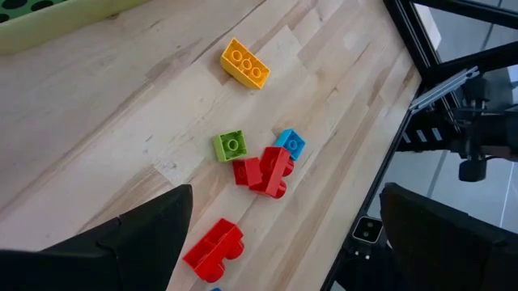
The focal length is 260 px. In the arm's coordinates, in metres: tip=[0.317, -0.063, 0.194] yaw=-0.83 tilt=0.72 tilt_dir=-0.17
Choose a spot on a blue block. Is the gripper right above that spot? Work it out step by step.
Blue block: at (289, 143)
Going straight down, the gripper lands at: (161, 177)
Error right in the picture ≈ 0.158 m
Error up in the picture ≈ 0.041 m
Picture right, in the arm's axes = (cos(yaw), sin(yaw)) = (cos(-0.83), sin(-0.83)) = (0.675, -0.738)
Picture up, in the arm's axes = (-sin(yaw), cos(yaw)) = (0.738, 0.675)
Move = error right × picture right + error up × picture up = 0.158 × (0.675, -0.738) + 0.041 × (0.738, 0.675) = (0.137, -0.089) m
Goal = tip + move = (0.317, -0.063) + (0.137, -0.089) = (0.454, -0.152) m
Distance to move = √(0.137² + (-0.089)²) = 0.163 m
Lined up (within 0.02 m)? 0.163 ≥ 0.02, so no
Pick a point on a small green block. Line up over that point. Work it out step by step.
Small green block: at (229, 145)
Going straight down, the gripper lands at: (161, 177)
Error right in the picture ≈ 0.076 m
Error up in the picture ≈ 0.035 m
Picture right, in the arm's axes = (cos(yaw), sin(yaw)) = (cos(-0.83), sin(-0.83)) = (0.675, -0.738)
Picture up, in the arm's axes = (-sin(yaw), cos(yaw)) = (0.738, 0.675)
Move = error right × picture right + error up × picture up = 0.076 × (0.675, -0.738) + 0.035 × (0.738, 0.675) = (0.077, -0.032) m
Goal = tip + move = (0.317, -0.063) + (0.077, -0.032) = (0.394, -0.095) m
Distance to move = √(0.077² + (-0.032)²) = 0.083 m
Lined up already (within 0.02 m)? 0.083 ≥ 0.02, so no
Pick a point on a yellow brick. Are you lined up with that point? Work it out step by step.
Yellow brick: at (245, 65)
Going straight down, the gripper lands at: (161, 177)
Error right in the picture ≈ 0.094 m
Error up in the picture ≈ 0.137 m
Picture right, in the arm's axes = (cos(yaw), sin(yaw)) = (cos(-0.83), sin(-0.83)) = (0.675, -0.738)
Picture up, in the arm's axes = (-sin(yaw), cos(yaw)) = (0.738, 0.675)
Move = error right × picture right + error up × picture up = 0.094 × (0.675, -0.738) + 0.137 × (0.738, 0.675) = (0.165, 0.023) m
Goal = tip + move = (0.317, -0.063) + (0.165, 0.023) = (0.482, -0.040) m
Distance to move = √(0.165² + 0.023²) = 0.167 m
Lined up (within 0.02 m)? 0.167 ≥ 0.02, so no
